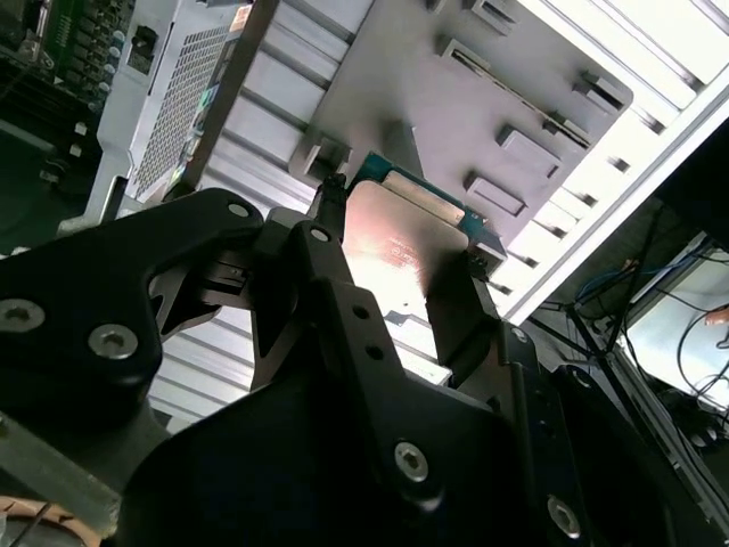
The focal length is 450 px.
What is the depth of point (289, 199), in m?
0.424
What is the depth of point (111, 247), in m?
0.078
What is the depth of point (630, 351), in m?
1.169
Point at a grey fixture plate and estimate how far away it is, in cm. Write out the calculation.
Position in the image: (393, 76)
Endpoints: (346, 57), (566, 175)
Size in the image = √((566 - 346)² + (175 - 57)²) = 250 px
Actual size ≈ 21.4 cm
Depth = focal length × actual size / size in the image = 450 × 21.4 / 250 = 38.5 cm
